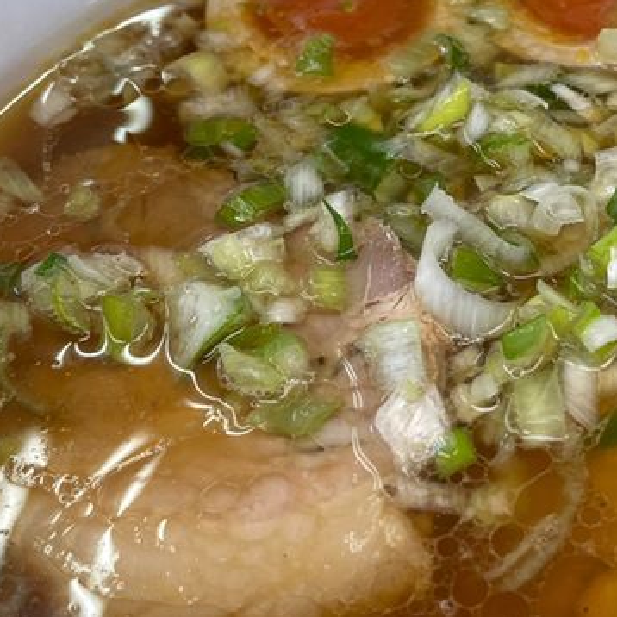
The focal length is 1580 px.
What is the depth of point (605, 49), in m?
0.29
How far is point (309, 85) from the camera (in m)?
0.28
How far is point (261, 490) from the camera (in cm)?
22.3
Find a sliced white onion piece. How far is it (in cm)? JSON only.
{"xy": [454, 293], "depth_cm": 24.0}
